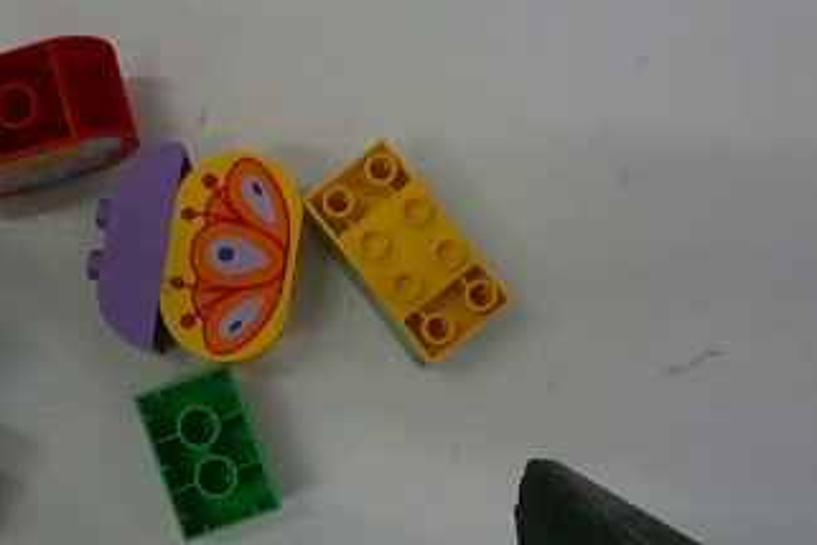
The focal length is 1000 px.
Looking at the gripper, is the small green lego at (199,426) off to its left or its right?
Left.
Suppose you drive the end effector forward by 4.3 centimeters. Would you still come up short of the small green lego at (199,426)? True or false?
True.
